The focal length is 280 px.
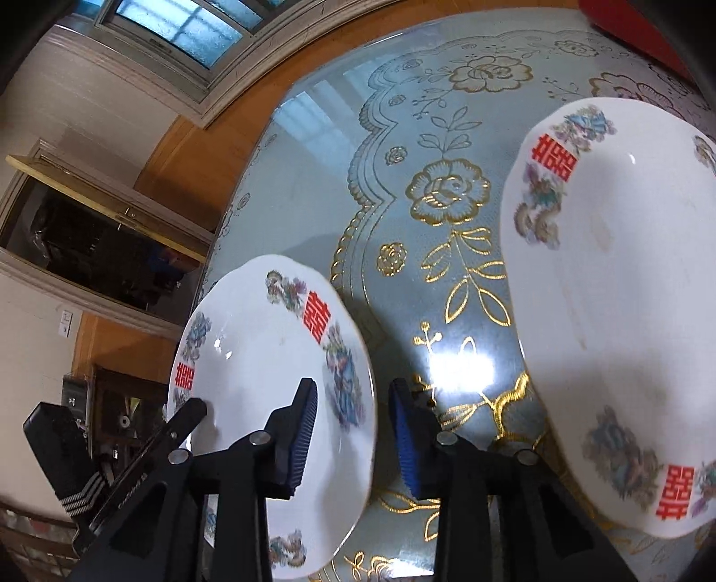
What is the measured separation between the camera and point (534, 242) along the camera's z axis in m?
0.075

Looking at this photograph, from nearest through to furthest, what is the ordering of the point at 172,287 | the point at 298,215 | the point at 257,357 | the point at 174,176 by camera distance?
the point at 257,357, the point at 298,215, the point at 174,176, the point at 172,287

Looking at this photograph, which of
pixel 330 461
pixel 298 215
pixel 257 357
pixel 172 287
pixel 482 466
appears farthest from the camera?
pixel 172 287

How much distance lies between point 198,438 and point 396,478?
133 millimetres

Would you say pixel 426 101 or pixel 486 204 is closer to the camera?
pixel 486 204

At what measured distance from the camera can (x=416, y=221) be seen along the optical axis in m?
0.150

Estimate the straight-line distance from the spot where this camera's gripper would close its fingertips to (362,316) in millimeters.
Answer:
41

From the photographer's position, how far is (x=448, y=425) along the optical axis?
0.109m

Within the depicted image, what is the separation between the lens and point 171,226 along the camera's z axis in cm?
184.8

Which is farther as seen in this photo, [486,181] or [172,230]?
[172,230]

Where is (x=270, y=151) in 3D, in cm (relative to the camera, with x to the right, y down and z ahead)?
(-10.9, -21.2, 31.1)

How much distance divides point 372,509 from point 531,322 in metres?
0.115

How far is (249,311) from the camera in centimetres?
17.1

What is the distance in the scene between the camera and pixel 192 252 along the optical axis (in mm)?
1475

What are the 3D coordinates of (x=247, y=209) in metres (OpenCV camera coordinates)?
(-0.120, -0.117, 0.284)

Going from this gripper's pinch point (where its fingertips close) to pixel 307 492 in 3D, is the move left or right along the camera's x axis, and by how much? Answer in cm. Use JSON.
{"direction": "left", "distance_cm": 2.4}

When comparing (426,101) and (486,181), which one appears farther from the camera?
(426,101)

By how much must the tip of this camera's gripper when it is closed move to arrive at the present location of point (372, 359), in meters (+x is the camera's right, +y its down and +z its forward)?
(0.009, -0.011, 0.012)

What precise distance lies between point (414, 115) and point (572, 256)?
0.181 metres

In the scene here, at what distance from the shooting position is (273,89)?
2.853 ft

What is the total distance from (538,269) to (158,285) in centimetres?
335.1

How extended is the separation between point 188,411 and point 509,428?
0.613 ft

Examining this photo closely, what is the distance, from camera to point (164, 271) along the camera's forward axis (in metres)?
2.415

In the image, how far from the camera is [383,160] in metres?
0.182

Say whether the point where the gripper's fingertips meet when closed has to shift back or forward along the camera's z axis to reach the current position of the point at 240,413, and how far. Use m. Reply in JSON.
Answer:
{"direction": "forward", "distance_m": 0.031}

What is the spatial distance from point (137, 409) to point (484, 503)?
6.358 feet

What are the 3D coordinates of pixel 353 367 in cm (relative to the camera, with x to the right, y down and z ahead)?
(0.1, 2.2, 10.8)
